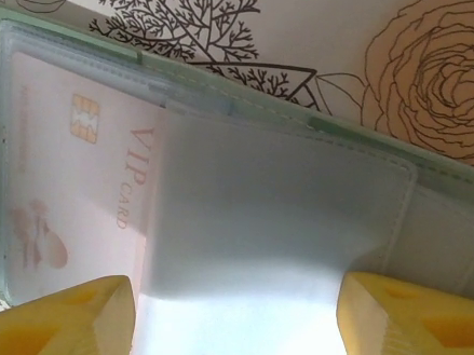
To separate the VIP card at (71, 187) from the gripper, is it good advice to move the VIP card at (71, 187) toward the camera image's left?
Yes.
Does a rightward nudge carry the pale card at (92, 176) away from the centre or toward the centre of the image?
Toward the centre.
